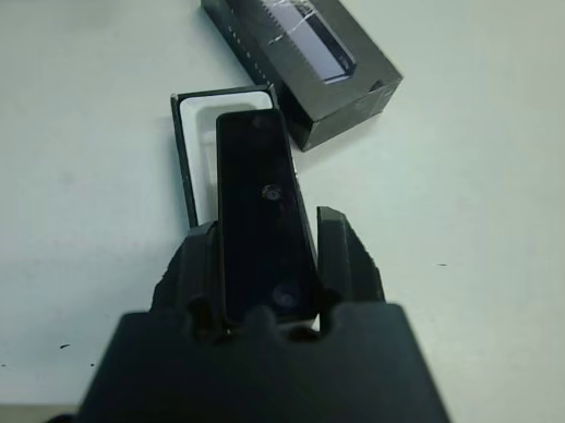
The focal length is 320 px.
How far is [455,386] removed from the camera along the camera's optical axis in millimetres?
140

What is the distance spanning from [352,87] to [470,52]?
4.08 inches

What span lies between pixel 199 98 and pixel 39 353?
12.9 cm

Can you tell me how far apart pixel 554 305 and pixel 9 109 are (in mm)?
288

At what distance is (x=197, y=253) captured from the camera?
0.297 ft

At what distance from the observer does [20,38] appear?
17.6cm

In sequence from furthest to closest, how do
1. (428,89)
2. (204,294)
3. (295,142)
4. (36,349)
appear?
(428,89) > (295,142) > (36,349) > (204,294)

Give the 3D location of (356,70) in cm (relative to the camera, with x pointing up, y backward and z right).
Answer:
(6.6, -16.0, 3.5)

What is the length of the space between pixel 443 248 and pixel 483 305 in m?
0.03

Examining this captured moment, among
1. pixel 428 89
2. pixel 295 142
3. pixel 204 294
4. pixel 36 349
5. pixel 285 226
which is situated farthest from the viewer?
pixel 428 89

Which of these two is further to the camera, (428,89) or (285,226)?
(428,89)

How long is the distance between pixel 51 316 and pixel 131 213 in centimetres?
5.5

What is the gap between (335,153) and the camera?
0.17m

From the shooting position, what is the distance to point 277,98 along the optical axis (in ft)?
0.55

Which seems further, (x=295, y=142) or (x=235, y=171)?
(x=295, y=142)

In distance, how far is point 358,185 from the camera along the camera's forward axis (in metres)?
0.17

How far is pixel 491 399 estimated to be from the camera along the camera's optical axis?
14.0 cm

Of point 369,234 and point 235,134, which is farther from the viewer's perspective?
point 369,234

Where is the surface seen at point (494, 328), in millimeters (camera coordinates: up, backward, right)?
(-55, -151, 99)

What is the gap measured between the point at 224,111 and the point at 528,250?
0.17 meters

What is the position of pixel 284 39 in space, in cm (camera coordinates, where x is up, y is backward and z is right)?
(8.2, -16.2, 0.1)

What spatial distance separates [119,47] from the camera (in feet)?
0.59

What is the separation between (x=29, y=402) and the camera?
0.389 ft
